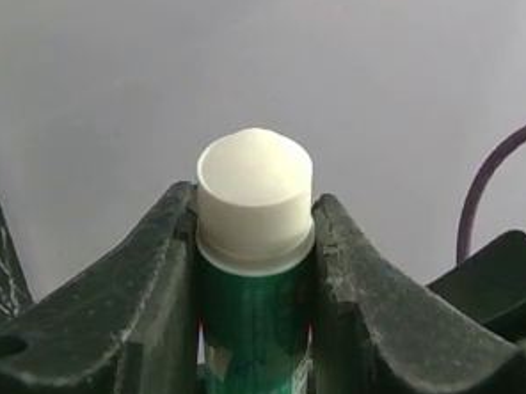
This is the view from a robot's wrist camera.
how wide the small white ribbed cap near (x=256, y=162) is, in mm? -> about 17 mm
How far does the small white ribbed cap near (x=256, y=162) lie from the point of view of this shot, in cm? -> about 11.4 cm
